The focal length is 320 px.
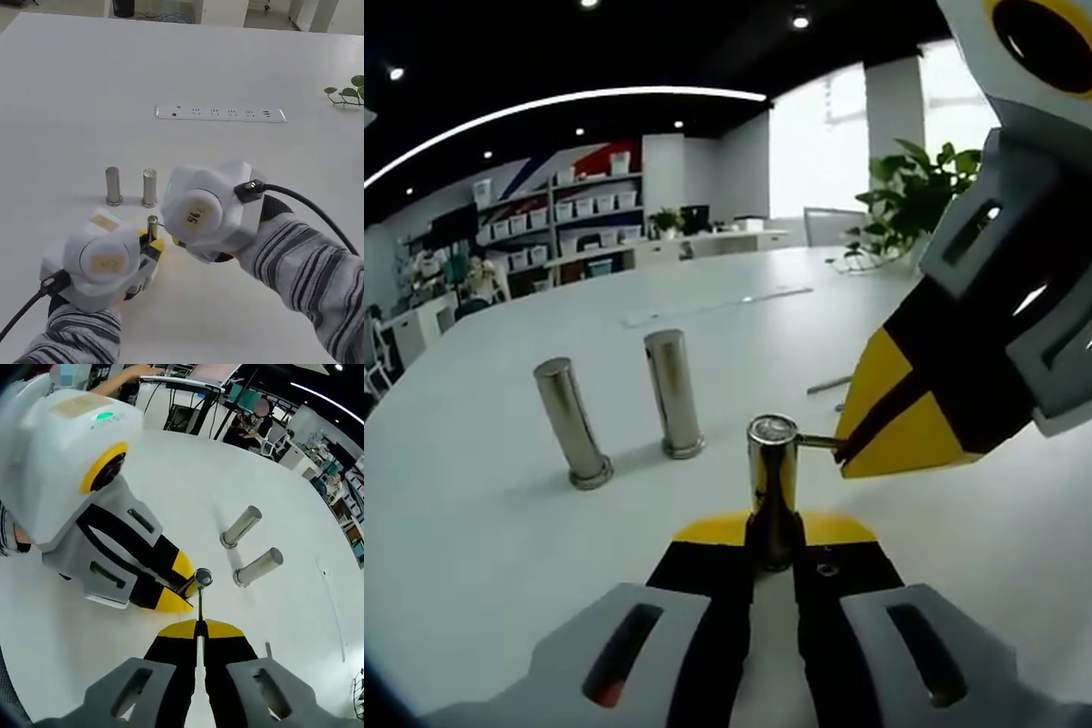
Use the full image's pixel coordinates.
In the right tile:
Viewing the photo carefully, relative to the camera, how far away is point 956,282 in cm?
7.2

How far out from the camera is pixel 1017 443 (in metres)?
0.133

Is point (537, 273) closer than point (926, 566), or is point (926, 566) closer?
point (926, 566)

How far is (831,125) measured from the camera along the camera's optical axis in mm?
2807

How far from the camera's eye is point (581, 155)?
417.0cm

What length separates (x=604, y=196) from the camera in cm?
440.2

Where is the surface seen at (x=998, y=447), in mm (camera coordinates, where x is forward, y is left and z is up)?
(135, -158, -50)

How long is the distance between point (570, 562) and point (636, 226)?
17.723 ft

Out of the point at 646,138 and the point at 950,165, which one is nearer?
the point at 950,165

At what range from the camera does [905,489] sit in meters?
0.128

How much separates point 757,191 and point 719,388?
5.022 meters

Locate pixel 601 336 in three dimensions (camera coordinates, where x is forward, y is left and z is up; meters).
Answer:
(0.374, 0.156, 0.035)

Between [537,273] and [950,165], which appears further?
[537,273]

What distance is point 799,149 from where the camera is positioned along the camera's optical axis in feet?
11.214

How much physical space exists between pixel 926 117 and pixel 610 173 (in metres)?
4.534

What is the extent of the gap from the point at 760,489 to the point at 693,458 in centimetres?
8.2

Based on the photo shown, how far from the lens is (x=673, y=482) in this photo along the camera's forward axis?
0.151m
